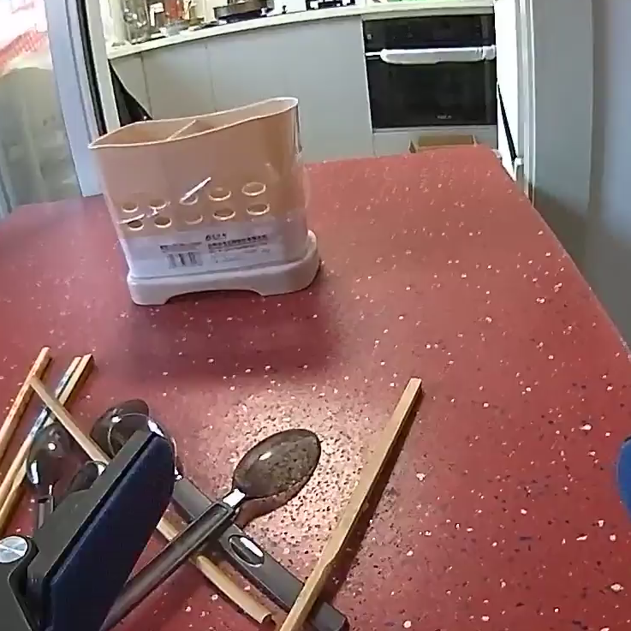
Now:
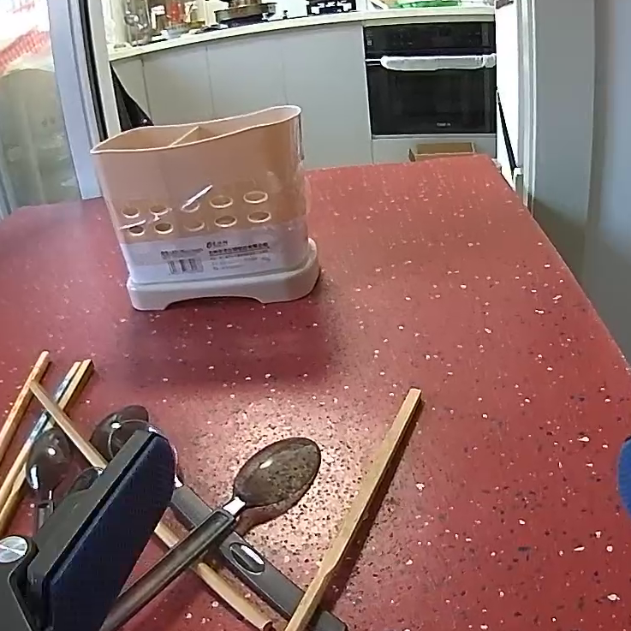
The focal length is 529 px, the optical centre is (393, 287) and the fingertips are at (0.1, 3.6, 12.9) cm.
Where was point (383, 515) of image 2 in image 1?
[383, 505]
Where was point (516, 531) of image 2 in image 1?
[518, 520]
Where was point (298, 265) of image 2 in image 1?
[298, 257]
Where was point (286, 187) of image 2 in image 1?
[284, 178]
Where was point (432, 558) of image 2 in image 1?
[434, 548]
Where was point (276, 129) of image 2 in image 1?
[273, 121]
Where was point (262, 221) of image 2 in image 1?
[261, 213]
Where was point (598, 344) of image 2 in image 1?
[601, 332]
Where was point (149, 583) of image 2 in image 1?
[149, 575]
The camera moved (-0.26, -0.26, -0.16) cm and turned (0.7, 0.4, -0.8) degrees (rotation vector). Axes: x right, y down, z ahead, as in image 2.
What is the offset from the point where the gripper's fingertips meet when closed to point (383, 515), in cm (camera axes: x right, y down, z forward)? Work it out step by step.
In image 1: (383, 505)
Lens distortion: too large to triangulate
Depth by eye ≈ 21.3 cm
Right of the camera ≈ -0.5 cm
Down from the camera ≈ 9.9 cm
From the fingertips = (right, down, depth) - fingertips = (-0.5, 9.9, 21.3) - (0.1, 3.6, 12.9) = (-0.6, 6.3, 8.4) cm
Between the fingers? no
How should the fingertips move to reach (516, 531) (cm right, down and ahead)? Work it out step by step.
In image 1: (518, 520)
Lens distortion: too large to triangulate
Depth by eye ≈ 19.9 cm
Right of the camera ≈ 5.1 cm
Down from the camera ≈ 10.2 cm
From the fingertips = (right, down, depth) - fingertips = (5.1, 10.2, 19.9) - (0.1, 3.6, 12.9) = (5.0, 6.6, 7.0) cm
Between the fingers? no
